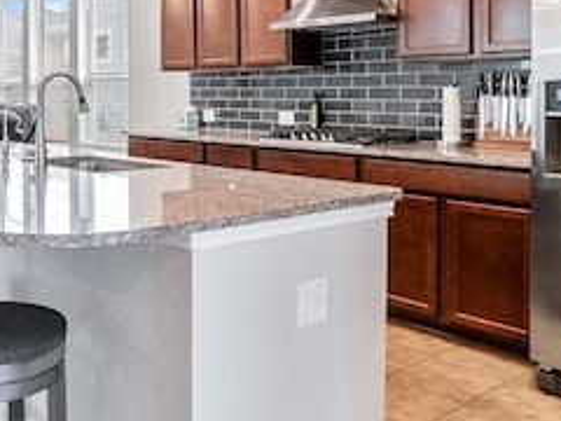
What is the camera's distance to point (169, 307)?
182cm

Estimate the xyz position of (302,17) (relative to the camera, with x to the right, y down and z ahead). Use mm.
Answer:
(123, -1192, 4306)

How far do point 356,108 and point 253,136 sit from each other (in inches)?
27.2

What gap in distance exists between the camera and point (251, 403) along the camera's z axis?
1.96 metres

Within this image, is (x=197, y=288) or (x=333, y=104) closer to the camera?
(x=197, y=288)

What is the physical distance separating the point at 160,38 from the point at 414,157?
304cm

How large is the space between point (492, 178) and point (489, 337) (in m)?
0.75

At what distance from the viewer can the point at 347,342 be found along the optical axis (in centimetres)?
225

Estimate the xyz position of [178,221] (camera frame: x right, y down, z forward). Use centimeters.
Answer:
(-25, 2, 167)

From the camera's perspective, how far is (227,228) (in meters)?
1.79

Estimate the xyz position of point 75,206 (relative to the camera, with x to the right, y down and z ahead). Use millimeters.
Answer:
(-542, -9, 1806)

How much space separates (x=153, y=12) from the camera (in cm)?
598

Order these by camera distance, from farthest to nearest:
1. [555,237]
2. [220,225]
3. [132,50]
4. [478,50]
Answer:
[132,50] > [478,50] > [555,237] > [220,225]

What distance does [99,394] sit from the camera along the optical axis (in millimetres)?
2108

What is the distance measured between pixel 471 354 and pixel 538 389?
40 centimetres

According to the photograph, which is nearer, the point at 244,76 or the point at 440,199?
the point at 440,199

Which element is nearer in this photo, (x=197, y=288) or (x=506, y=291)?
(x=197, y=288)

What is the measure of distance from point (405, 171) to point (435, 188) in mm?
177

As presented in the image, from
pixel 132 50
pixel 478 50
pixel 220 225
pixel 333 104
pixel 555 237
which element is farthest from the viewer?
pixel 132 50

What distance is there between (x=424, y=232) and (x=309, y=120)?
154 cm

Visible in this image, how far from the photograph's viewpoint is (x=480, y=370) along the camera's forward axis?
11.2 ft

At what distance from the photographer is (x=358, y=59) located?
463cm

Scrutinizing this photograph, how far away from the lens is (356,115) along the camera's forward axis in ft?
15.4
